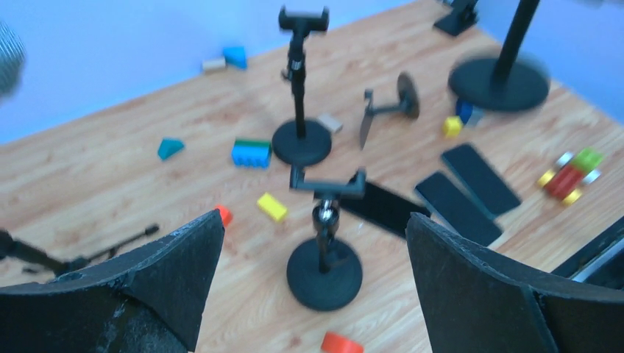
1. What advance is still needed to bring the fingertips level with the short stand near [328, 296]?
That'd be 71 mm.
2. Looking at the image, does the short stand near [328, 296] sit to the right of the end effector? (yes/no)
Yes.
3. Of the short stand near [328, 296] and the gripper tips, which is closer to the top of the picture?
The gripper tips are closer to the top edge than the short stand near [328, 296].
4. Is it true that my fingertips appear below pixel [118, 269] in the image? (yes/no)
No.
